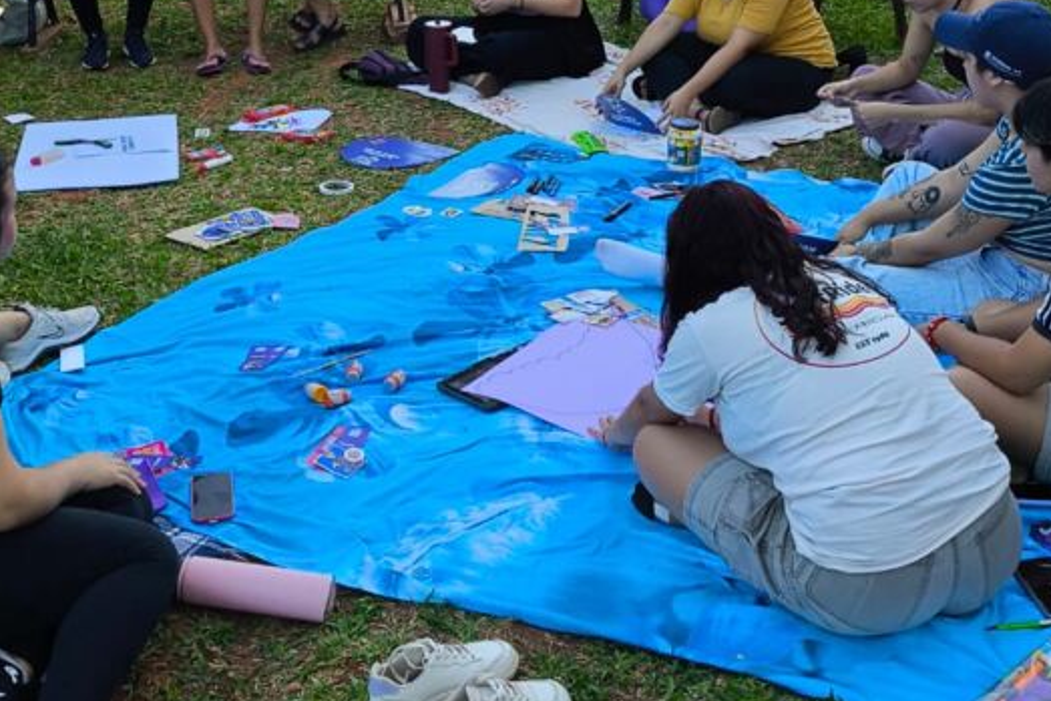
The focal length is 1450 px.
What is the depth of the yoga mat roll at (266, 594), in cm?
280.9
